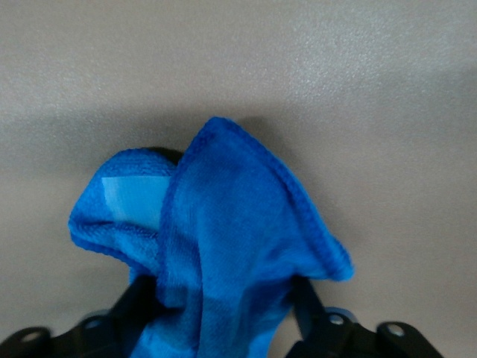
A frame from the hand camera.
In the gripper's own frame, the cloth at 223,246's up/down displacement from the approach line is 3.9 cm up.
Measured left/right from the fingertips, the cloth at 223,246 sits 0.4 cm to the right.
